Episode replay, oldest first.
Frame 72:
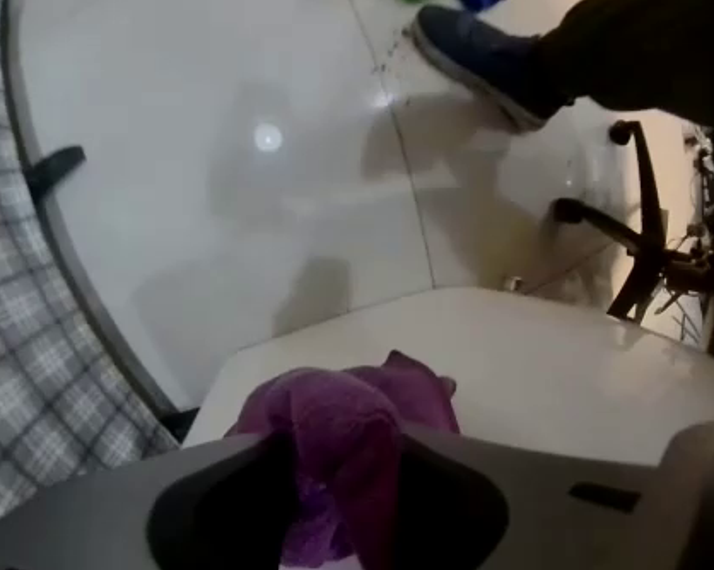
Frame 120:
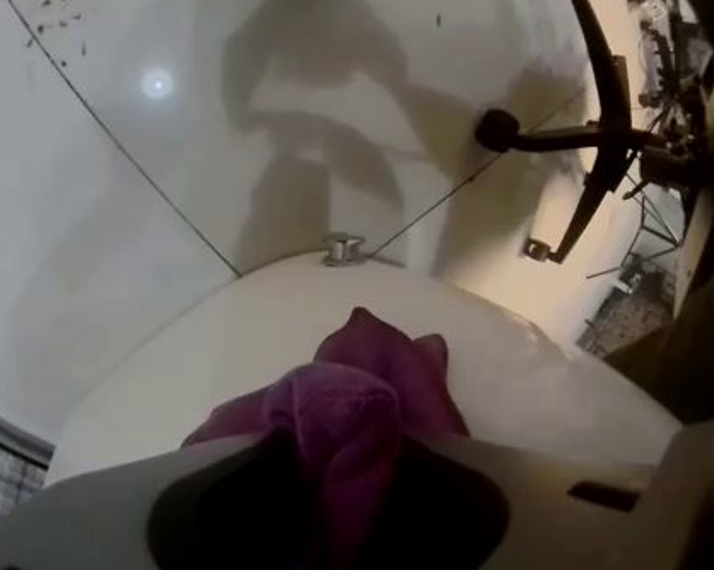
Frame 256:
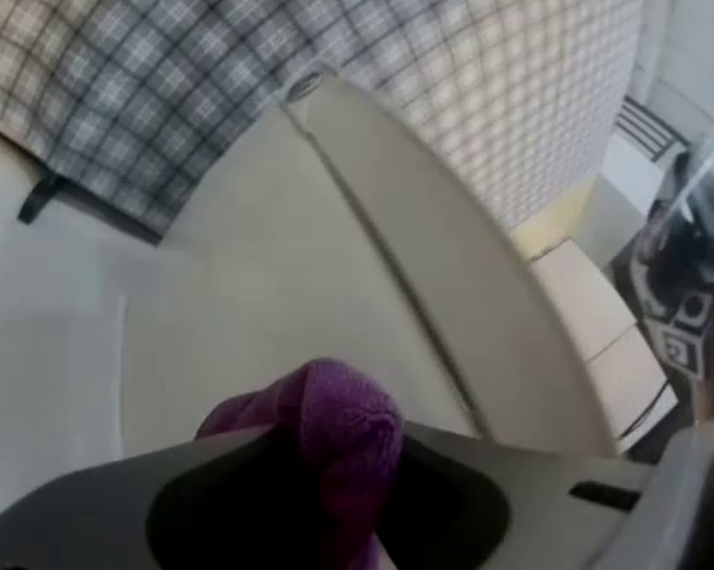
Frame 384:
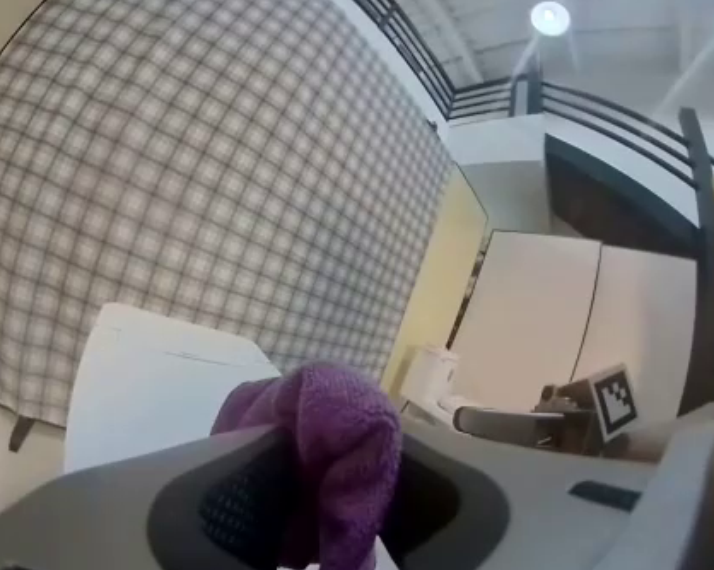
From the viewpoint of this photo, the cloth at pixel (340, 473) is 0.077 m away.
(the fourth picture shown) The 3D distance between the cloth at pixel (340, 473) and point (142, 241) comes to 0.727 m.
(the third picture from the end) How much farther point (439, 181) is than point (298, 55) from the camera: 0.156 m.
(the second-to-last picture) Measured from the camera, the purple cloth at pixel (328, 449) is 0.071 m away.
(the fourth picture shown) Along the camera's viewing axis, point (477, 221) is 1.998 m out.
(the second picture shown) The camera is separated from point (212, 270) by 0.289 m.
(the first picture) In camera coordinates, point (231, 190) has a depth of 0.338 m.
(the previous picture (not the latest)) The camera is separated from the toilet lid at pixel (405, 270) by 0.141 m.
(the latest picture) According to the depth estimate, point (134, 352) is 0.332 m from the camera.
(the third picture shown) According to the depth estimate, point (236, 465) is 0.057 m from the camera.
